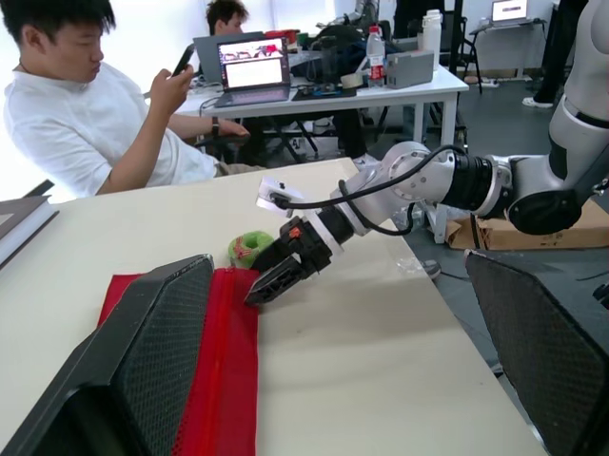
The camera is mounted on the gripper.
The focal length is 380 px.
Prompt: What distance separates the point at (153, 170) from the point at (383, 78)?
(A) 582mm
(B) 1799mm
(C) 848mm
(D) 1235mm
Response: C

Prompt: Could you estimate how far the point at (353, 67) is from the camera?
(A) 2359mm
(B) 1449mm
Response: B

Prompt: Find the depth of the point at (157, 92).
(A) 1722mm
(B) 836mm
(C) 3546mm
Response: B

